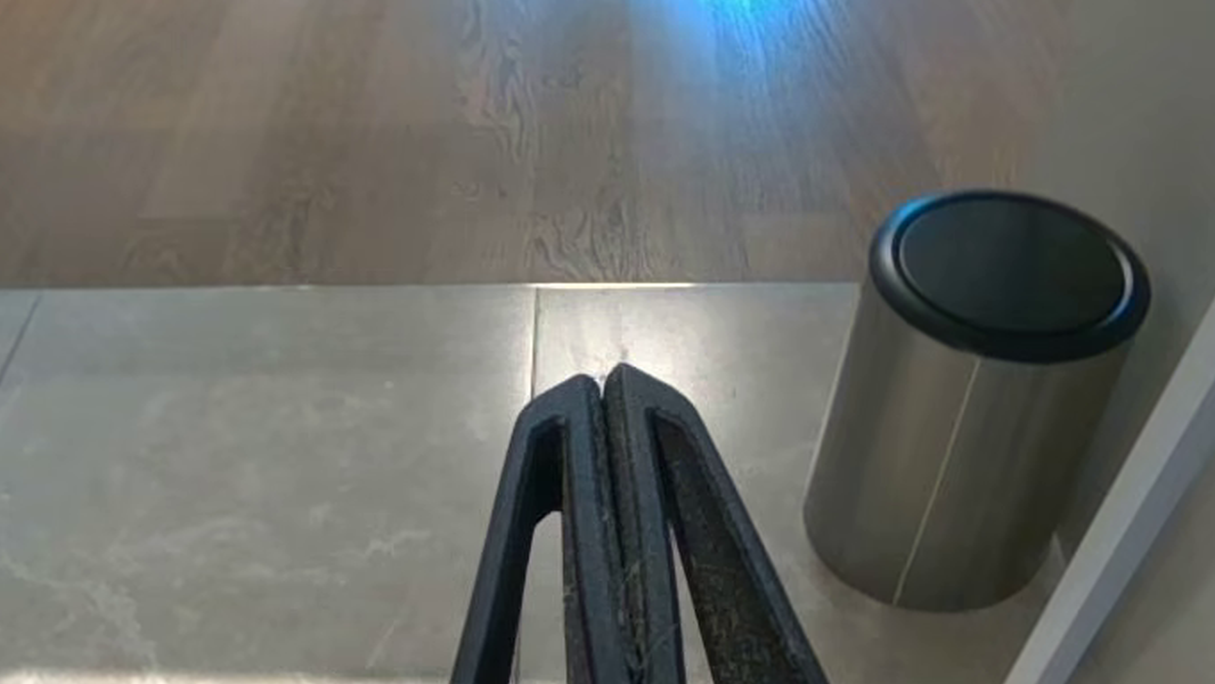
Q1. What's the biggest dimension of the trash can at (1002, 303)? I need it in cm. Reply in plain English.
A1. around 35.8 cm

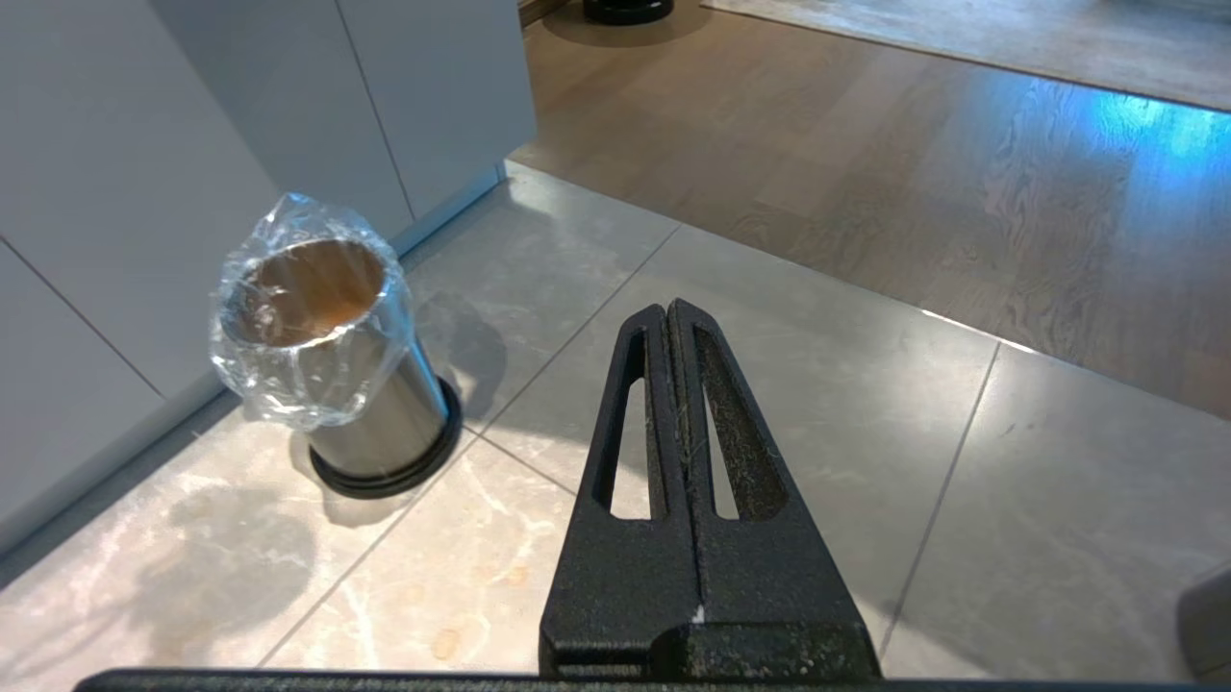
Q2. What's the biggest dimension of the trash bin at (318, 357)? I need it in cm. Reply in plain English.
A2. around 37.7 cm

